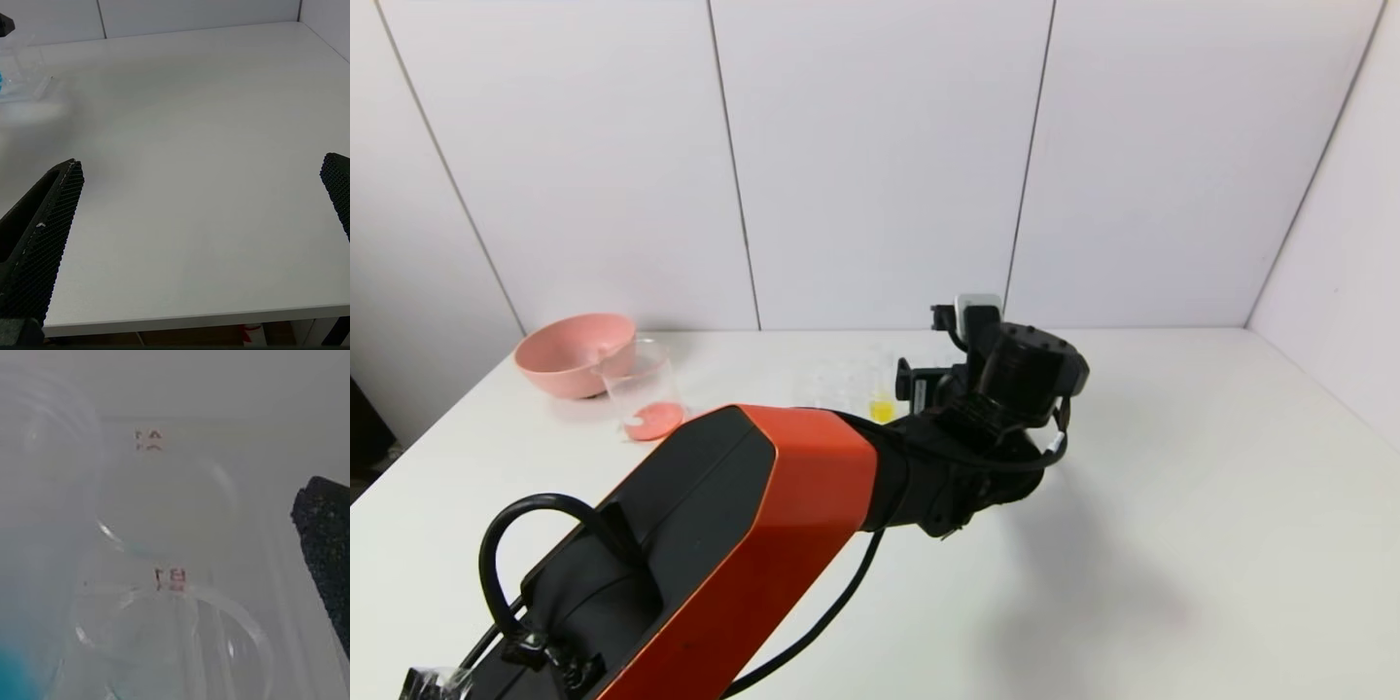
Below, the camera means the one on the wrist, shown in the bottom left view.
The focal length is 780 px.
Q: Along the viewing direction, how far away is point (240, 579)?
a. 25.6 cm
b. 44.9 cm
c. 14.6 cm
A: a
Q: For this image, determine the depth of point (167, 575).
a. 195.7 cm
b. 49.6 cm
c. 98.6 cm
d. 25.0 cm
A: d
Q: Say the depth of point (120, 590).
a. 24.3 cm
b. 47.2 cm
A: a
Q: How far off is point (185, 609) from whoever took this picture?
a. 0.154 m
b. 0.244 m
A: b
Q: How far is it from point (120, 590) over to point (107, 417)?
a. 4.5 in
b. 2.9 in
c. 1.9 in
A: b
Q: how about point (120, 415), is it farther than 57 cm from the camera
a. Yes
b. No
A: b
